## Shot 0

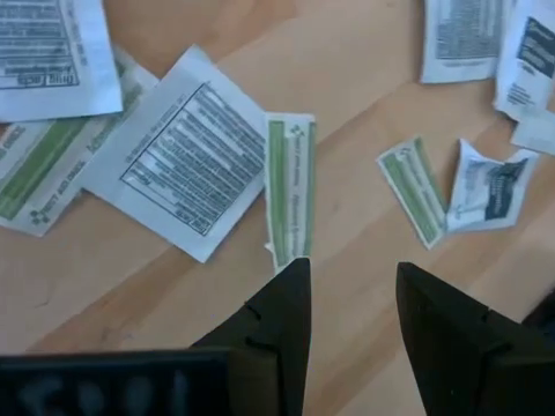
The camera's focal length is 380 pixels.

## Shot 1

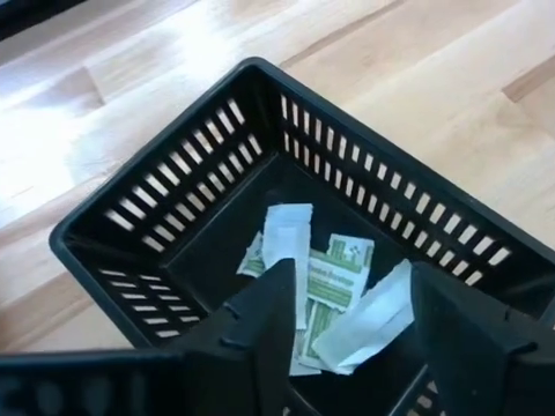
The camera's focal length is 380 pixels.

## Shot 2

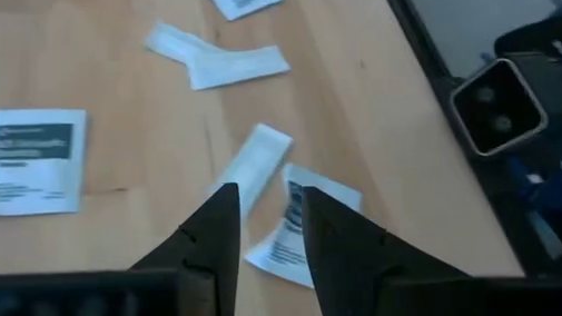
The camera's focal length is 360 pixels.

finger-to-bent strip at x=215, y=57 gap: 13.5 cm
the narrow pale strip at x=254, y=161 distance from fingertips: 8.5 cm
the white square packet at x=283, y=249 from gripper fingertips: 7.4 cm
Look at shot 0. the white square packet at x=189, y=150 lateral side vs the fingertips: Left
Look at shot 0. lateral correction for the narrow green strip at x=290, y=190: Left
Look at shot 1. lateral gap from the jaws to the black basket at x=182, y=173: Left: 7.3 cm
